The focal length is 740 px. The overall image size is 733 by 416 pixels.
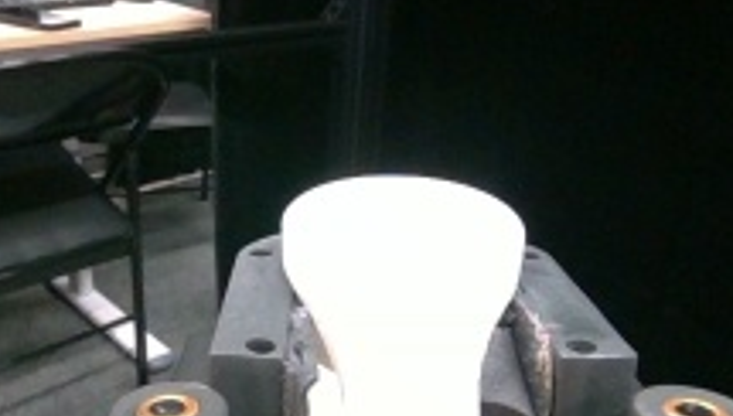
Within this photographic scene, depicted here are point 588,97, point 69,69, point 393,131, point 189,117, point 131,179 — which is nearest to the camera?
point 69,69

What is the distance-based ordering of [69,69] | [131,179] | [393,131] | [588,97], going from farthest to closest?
1. [393,131]
2. [131,179]
3. [588,97]
4. [69,69]

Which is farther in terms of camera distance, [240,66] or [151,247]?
[151,247]

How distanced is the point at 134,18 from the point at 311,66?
1.108 feet

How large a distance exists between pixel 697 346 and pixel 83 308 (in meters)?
1.351

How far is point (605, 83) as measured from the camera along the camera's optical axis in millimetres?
1227

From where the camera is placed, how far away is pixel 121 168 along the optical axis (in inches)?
53.22

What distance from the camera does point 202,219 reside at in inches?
93.34

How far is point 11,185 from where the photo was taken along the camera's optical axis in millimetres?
1297

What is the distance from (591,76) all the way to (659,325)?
0.435 meters

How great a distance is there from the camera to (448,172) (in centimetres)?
146.9

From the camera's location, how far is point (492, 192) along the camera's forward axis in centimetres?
141.8

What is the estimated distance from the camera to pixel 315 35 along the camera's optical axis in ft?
4.466

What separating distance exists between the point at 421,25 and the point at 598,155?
41.2 cm

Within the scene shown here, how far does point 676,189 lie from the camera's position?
119.7 centimetres

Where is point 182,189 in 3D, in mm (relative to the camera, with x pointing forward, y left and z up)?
(2581, 650, 64)

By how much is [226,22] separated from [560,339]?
50.75 inches

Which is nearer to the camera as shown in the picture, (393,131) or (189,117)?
(393,131)

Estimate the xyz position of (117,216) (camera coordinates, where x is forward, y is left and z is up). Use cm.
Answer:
(131.9, 45.2, -1.6)

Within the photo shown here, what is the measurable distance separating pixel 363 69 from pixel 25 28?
1.926 feet

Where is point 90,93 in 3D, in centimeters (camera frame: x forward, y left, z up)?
(108.1, 40.8, 16.8)

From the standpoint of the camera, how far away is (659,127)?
3.905 feet

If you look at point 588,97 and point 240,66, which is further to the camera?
point 240,66
